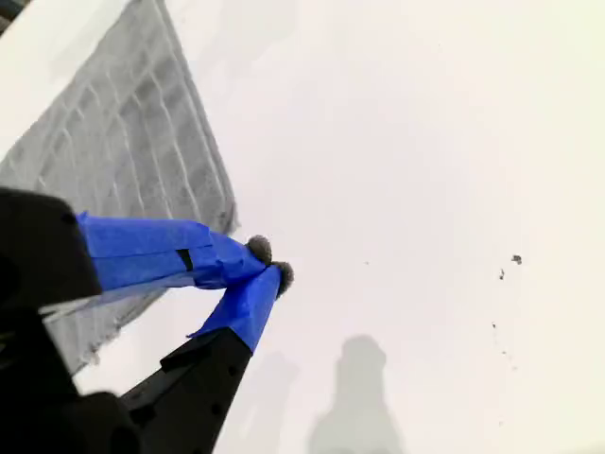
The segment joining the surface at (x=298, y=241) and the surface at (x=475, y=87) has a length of 121 millimeters.
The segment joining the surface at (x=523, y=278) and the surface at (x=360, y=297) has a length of 74 millimeters.
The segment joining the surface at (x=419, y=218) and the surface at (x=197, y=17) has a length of 261 millimeters.
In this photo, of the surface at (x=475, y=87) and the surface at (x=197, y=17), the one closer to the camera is the surface at (x=475, y=87).
